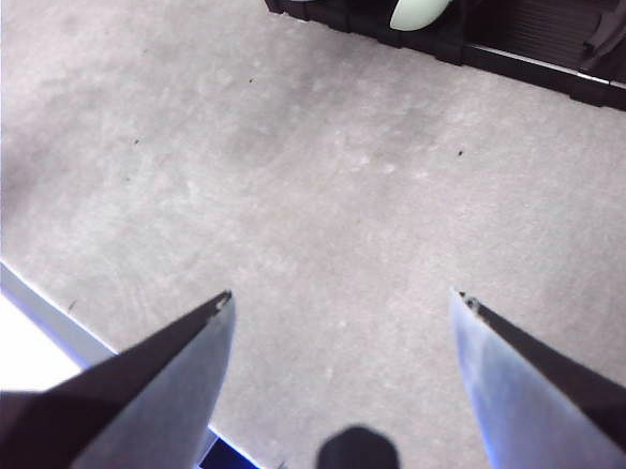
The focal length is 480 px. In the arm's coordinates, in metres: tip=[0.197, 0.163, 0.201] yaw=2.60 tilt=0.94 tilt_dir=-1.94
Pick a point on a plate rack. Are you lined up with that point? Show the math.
Plate rack: pixel (557, 35)
Where the gripper would land if lowered vertically: (420, 414)
Offset right in the image ≈ 0.132 m
Offset up in the image ≈ 0.278 m
Image right, in the arm's axes = (cos(yaw), sin(yaw)) = (cos(2.60), sin(2.60)) = (-0.857, 0.516)
Image up, in the arm's axes = (-sin(yaw), cos(yaw)) = (-0.516, -0.857)
Move = offset right × image right + offset up × image up = 0.132 × (-0.857, 0.516) + 0.278 × (-0.516, -0.857) = (-0.257, -0.170) m
Goal = tip + move = (0.197, 0.163) + (-0.257, -0.170) = (-0.060, -0.007) m
Length of the move = √((-0.257)² + (-0.170)²) = 0.308 m
Lined up (within 0.02 m)? 0.308 ≥ 0.02, so no
